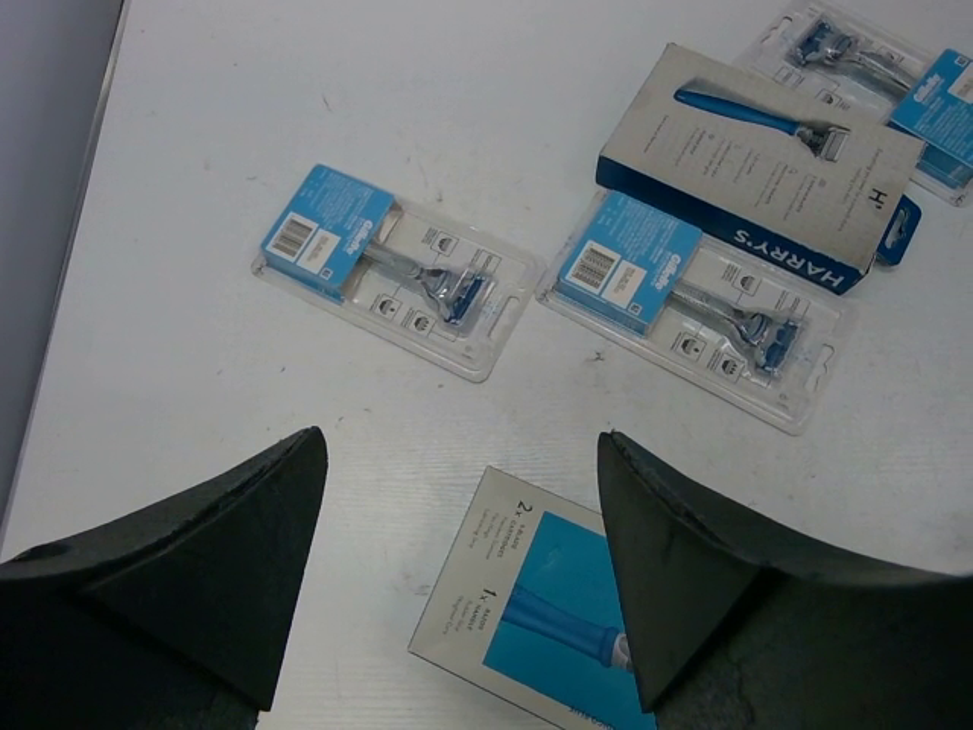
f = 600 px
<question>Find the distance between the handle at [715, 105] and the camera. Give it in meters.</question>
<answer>Roughly 0.412 m.</answer>
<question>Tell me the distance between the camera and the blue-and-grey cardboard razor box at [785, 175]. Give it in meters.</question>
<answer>Roughly 0.391 m.</answer>
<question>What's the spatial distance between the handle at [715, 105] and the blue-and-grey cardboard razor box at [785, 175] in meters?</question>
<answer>Roughly 0.070 m.</answer>
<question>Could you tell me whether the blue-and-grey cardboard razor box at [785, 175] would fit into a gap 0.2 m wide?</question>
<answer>Yes.</answer>
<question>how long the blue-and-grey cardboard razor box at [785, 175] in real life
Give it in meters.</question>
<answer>Roughly 0.207 m.</answer>
